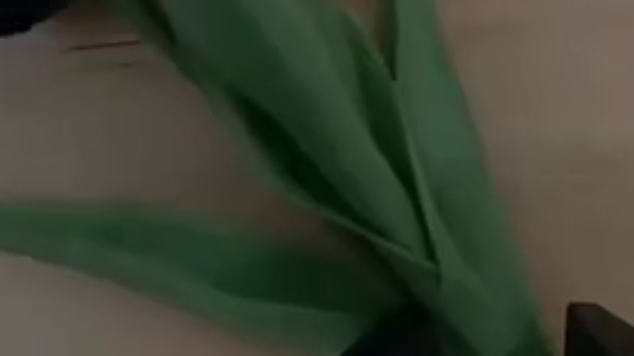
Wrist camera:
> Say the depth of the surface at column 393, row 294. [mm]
Maybe 112 mm.
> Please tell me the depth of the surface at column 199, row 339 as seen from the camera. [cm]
The surface at column 199, row 339 sits about 12.0 cm away.
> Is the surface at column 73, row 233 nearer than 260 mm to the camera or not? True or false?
True.
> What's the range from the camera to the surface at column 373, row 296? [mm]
About 113 mm from the camera.
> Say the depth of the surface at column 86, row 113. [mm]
116 mm or so.
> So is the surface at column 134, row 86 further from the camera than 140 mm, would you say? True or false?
False.
